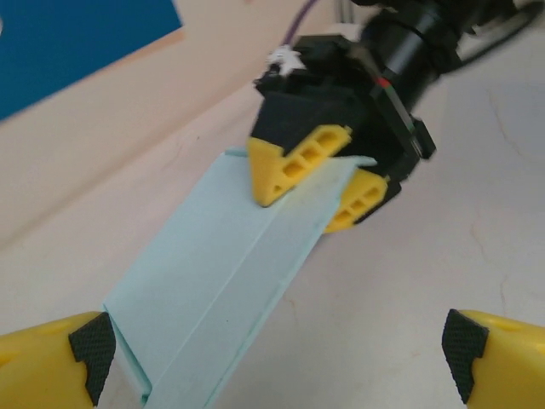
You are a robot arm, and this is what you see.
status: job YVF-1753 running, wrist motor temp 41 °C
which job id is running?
The running job is YVF-1753.
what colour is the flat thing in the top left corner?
It's a strong medium blue.
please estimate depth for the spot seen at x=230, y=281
17.3 centimeters
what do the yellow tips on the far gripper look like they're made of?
Plastic, by the look of it
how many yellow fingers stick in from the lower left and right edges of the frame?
Two, one each side
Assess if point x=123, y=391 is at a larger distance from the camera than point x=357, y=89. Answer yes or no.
yes
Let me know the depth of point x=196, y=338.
16.2 centimeters
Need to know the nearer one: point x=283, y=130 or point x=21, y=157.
point x=283, y=130
